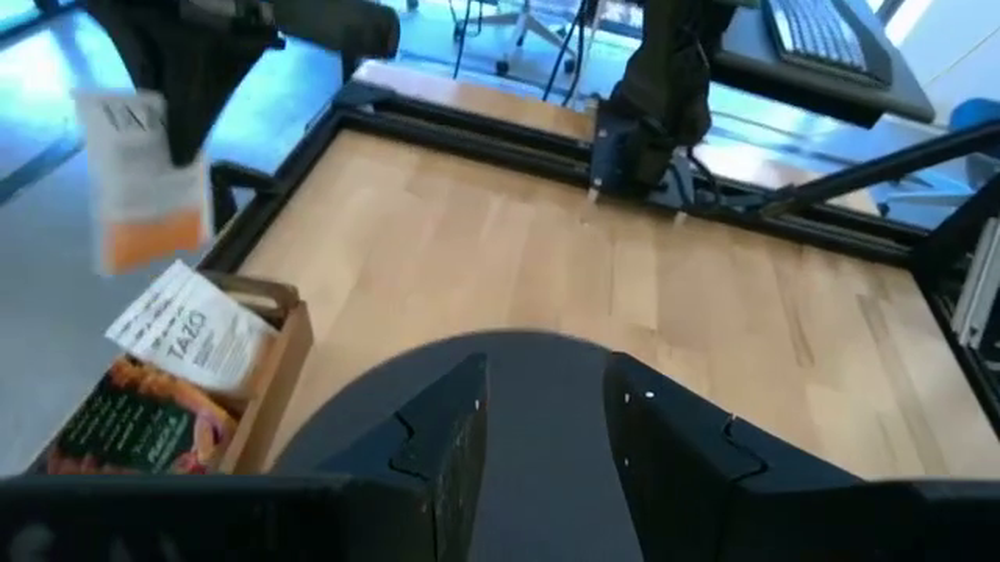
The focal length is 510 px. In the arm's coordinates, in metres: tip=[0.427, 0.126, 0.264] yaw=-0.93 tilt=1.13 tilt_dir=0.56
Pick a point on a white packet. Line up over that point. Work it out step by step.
White packet: at (197, 327)
Going straight down, the gripper lands: below the picture
Gap right in the picture ≈ -0.183 m
Gap up in the picture ≈ 0.149 m
Picture right, in the arm's axes = (cos(yaw), sin(yaw)) = (cos(-0.93), sin(-0.93)) = (0.598, -0.802)
Picture up, in the arm's axes = (-sin(yaw), cos(yaw)) = (0.802, 0.598)
Move = gap right × picture right + gap up × picture up = -0.183 × (0.598, -0.802) + 0.149 × (0.802, 0.598) = (0.010, 0.236) m
New position = tip + move = (0.427, 0.126) + (0.010, 0.236) = (0.437, 0.362) m
Length of the move = √(0.010² + 0.236²) = 0.236 m
Lined up before moving (within 0.02 m)? 0.236 ≥ 0.02, so no
